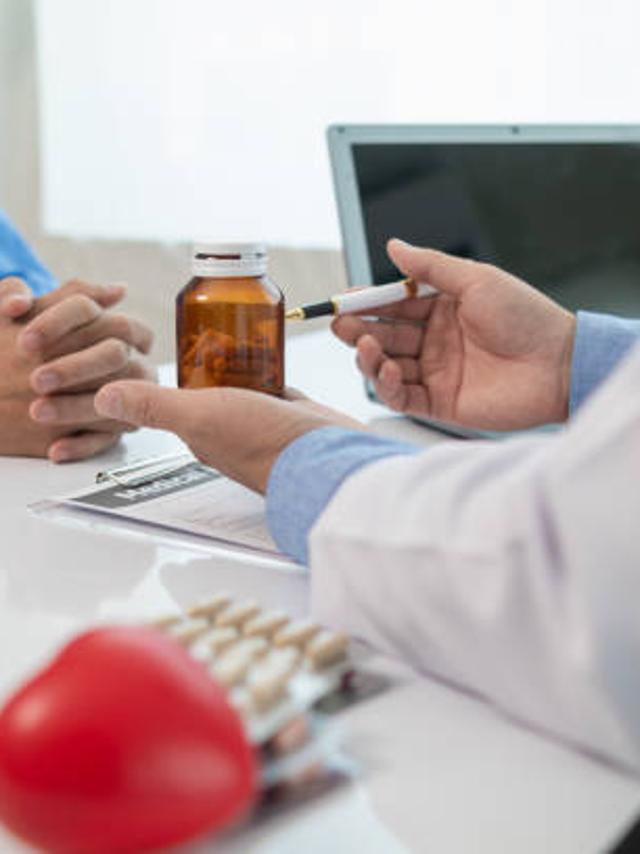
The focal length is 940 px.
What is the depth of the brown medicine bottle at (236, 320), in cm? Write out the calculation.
Opposite edges: (229, 243), (229, 387)
Actual size ≈ 11.2 cm
Size in the image = 387 - 243 = 144 px
Depth = focal length · actual size / size in the image = 940 · 11.2 / 144 = 73.1 cm
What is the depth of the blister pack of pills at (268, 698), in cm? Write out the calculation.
Opposite edges: (226, 597), (347, 776)
Actual size ≈ 8.6 cm
Size in the image = √((347 - 226)² + (776 - 597)²) = 216 px
Depth = focal length · actual size / size in the image = 940 · 8.6 / 216 = 37.4 cm
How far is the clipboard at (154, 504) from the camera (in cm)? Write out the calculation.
Opposite edges: (52, 502), (283, 559)
Actual size ≈ 17.6 cm
Size in the image = √((283 - 52)² + (559 - 502)²) = 238 px
Depth = focal length · actual size / size in the image = 940 · 17.6 / 238 = 69.5 cm
